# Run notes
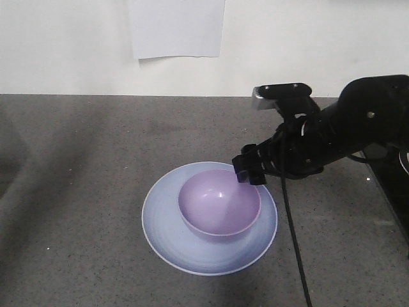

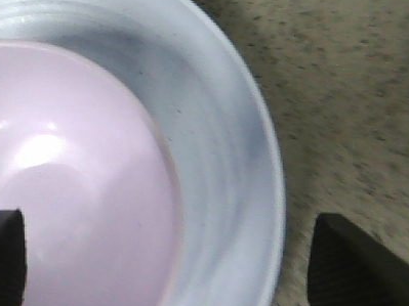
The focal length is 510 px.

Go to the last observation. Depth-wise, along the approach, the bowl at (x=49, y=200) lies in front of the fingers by 86 mm.
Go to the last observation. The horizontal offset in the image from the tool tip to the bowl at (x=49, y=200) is 52 mm to the left.
